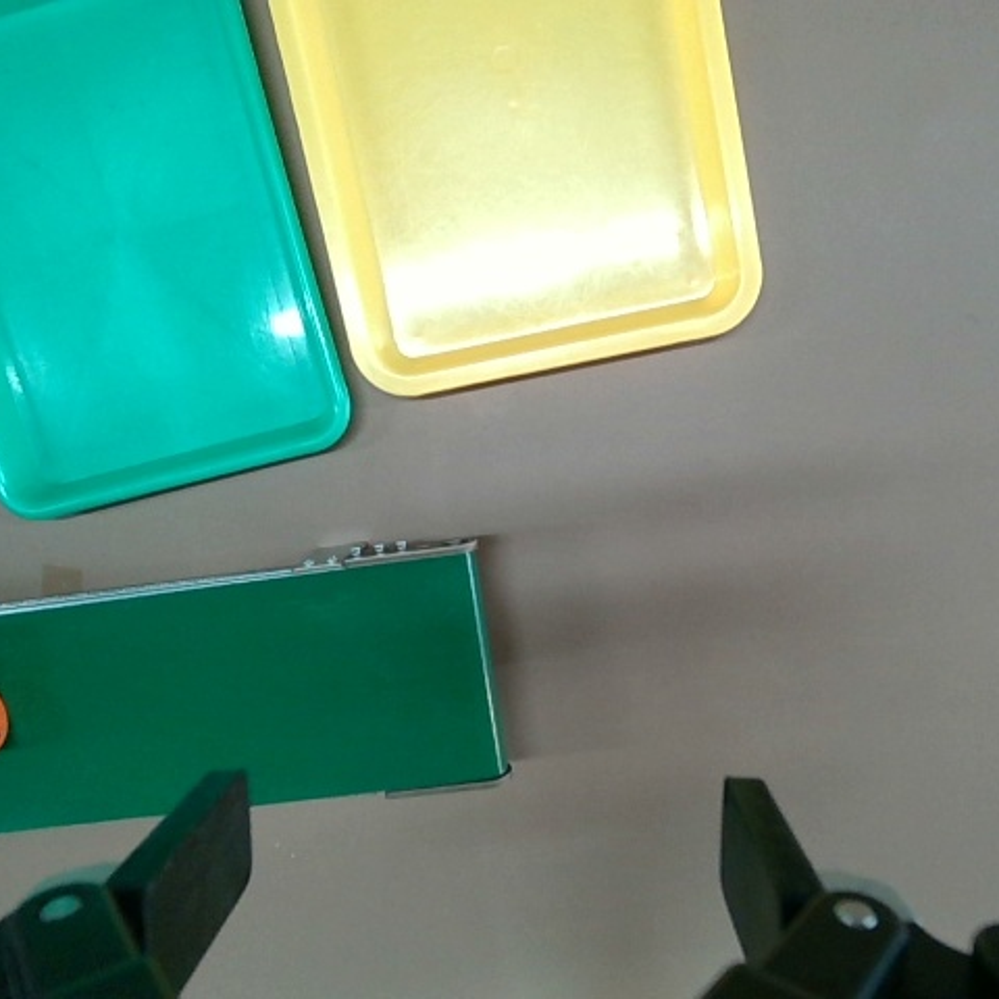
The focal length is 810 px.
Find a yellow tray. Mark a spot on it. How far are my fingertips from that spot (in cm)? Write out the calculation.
Where the fingertips would meet: at (493, 796), depth ≈ 16.4 cm
Yellow tray: at (529, 177), depth ≈ 52.1 cm
Forward = object depth - fingertip depth = 52.1 - 16.4 = 35.7 cm
Right of the fingertips ≈ 0.0 cm
Down from the fingertips ≈ -27.1 cm
Straight-line distance = √(forward² + right² + down²) = √(35.7² + 0.0² + (-27.1)²) = 44.8 cm
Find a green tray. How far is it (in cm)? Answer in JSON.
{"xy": [80, 161], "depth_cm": 52.7}
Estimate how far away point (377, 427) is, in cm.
55.0
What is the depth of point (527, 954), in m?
0.61
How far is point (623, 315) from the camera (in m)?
0.53
